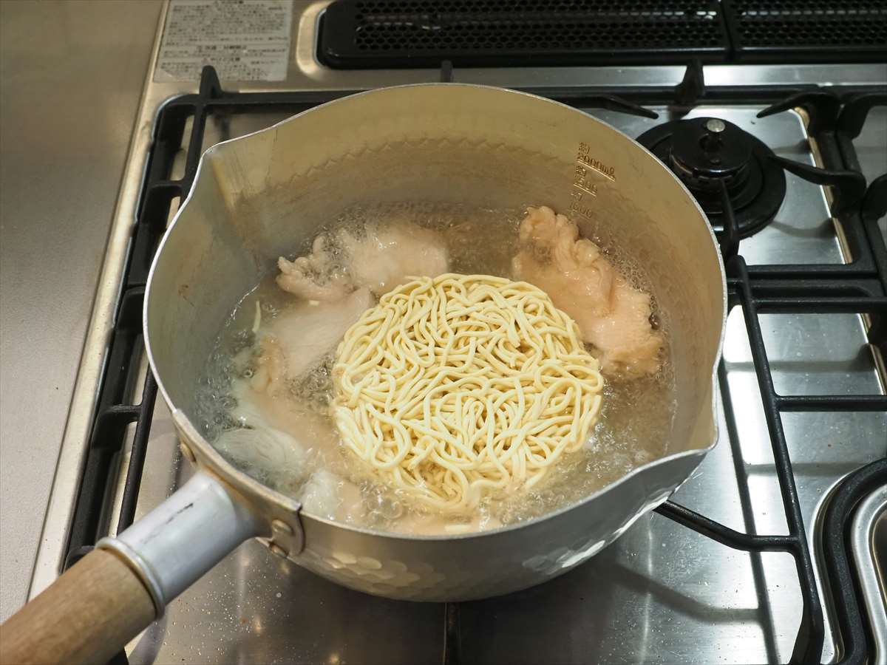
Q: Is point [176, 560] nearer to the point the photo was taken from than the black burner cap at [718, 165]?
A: yes
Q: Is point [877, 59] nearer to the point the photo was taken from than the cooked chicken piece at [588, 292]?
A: no
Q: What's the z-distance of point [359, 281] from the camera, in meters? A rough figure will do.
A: 0.45
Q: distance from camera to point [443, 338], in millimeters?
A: 436
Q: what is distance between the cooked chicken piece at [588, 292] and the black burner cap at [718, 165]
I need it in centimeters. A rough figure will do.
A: 7
